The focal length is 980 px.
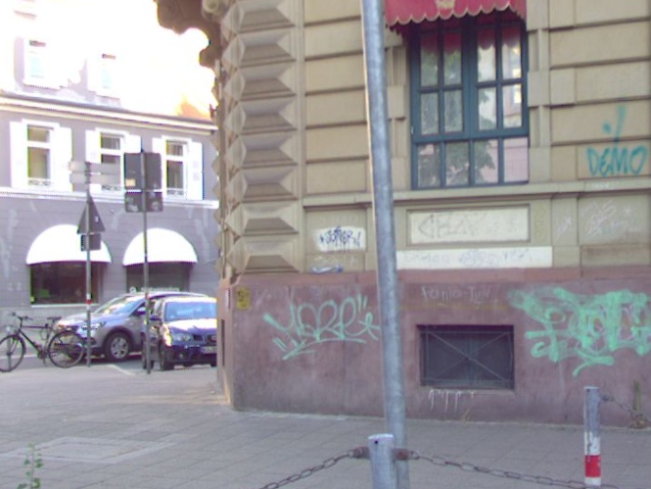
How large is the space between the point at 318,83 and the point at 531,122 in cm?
209

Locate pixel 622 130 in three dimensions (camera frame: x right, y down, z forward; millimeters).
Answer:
(2466, -917, 8062)

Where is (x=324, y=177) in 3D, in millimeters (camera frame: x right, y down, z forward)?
(4, -608, 9252)

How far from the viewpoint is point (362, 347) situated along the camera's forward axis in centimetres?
883

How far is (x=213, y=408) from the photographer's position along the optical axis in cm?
994

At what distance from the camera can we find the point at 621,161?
8077 mm

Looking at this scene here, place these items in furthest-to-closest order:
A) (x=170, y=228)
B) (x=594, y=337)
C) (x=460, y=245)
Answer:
(x=170, y=228), (x=460, y=245), (x=594, y=337)

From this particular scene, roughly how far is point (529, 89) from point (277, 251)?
107 inches

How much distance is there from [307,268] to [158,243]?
29.8 meters

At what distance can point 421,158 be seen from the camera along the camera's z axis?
899 cm

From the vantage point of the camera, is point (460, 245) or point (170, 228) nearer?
point (460, 245)

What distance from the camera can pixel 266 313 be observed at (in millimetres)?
9277

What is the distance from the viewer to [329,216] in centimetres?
922

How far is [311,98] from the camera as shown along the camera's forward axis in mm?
9323

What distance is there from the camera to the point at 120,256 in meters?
38.4

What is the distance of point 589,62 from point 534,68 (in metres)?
0.46

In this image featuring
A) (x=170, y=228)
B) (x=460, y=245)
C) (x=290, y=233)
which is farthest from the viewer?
(x=170, y=228)

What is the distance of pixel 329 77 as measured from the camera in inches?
366

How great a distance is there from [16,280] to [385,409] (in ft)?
96.0

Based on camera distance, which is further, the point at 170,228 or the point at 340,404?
the point at 170,228

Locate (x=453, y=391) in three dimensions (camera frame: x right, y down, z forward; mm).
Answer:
(1130, 1257, 8485)

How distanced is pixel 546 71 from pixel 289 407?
148 inches
